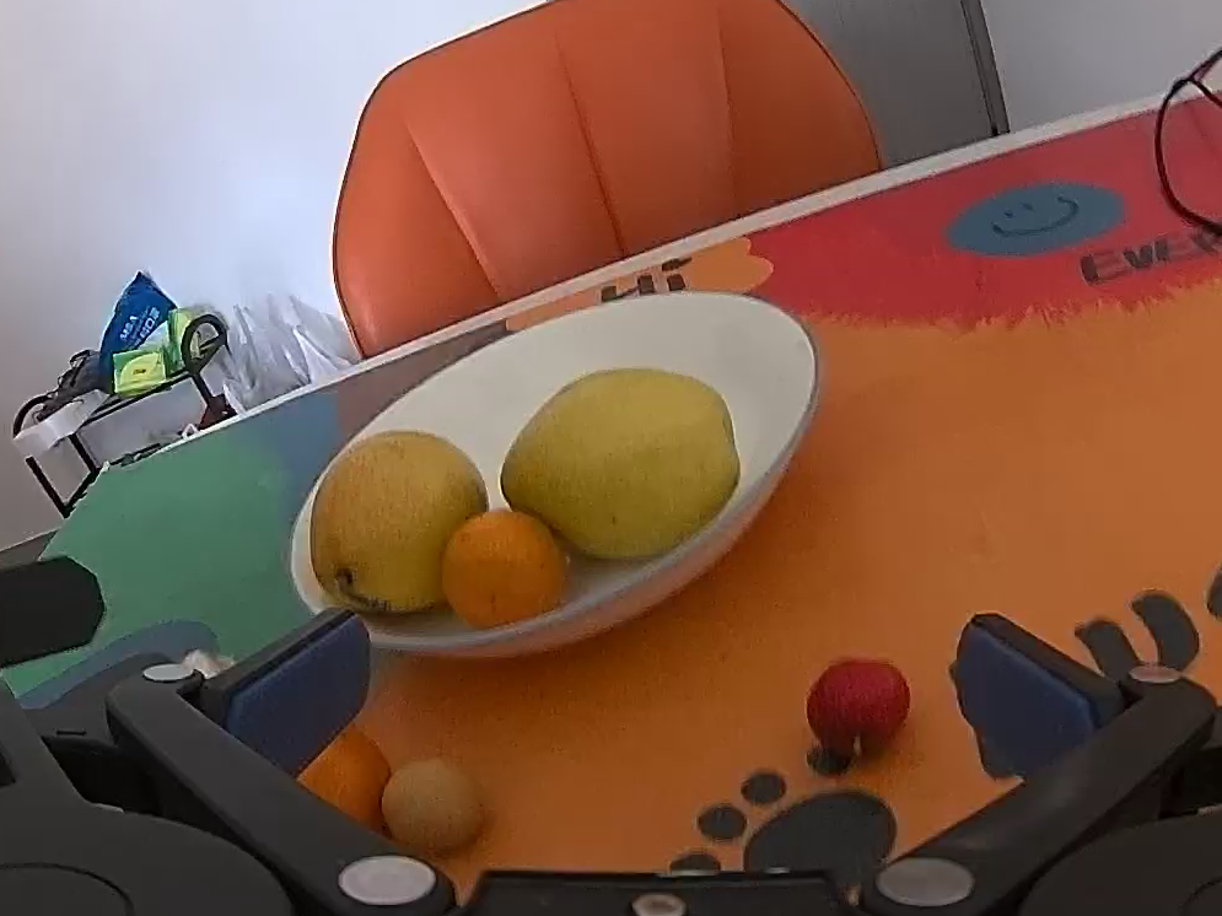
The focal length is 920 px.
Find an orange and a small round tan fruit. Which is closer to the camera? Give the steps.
Orange: pixel (499, 561), depth ≈ 27.0 cm
Small round tan fruit: pixel (431, 804), depth ≈ 21.7 cm
Comparison: 21.7 < 27.0
Closer to the camera: small round tan fruit
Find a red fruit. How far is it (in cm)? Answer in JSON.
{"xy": [861, 700], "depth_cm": 20.2}
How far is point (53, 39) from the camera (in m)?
1.67
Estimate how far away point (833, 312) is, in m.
0.42
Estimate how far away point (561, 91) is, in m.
0.79
